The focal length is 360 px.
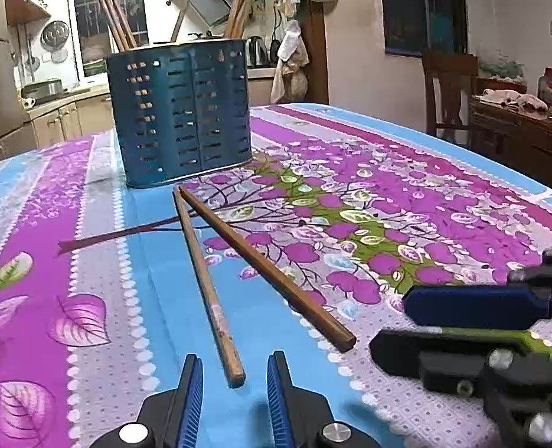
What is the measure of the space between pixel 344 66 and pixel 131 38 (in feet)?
4.865

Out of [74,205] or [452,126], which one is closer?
[74,205]

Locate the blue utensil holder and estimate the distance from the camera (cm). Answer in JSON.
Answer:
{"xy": [183, 117], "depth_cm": 34.4}

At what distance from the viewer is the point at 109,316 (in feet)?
0.582

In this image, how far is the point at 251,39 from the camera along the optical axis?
2.005 m

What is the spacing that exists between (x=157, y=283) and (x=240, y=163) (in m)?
0.224

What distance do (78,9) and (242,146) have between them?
3.679 meters

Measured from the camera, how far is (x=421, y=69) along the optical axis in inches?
72.34

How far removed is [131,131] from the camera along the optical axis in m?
0.332

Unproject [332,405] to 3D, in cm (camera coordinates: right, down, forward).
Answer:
(2.4, 7.0, 12.9)

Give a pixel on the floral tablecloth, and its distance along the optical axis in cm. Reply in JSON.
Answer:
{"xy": [10, 279], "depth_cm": 21.0}

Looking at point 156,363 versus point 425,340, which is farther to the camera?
point 156,363

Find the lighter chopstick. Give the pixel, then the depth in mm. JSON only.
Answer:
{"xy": [208, 288], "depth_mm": 194}

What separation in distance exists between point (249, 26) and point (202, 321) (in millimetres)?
2524

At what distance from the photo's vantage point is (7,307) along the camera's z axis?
18.1cm

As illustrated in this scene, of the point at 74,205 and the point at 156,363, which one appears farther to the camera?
the point at 74,205

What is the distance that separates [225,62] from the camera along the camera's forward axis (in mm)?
344

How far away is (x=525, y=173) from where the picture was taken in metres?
1.046

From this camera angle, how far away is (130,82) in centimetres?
30.9

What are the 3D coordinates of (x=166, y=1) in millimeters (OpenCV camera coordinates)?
(-999, -2257, 3017)
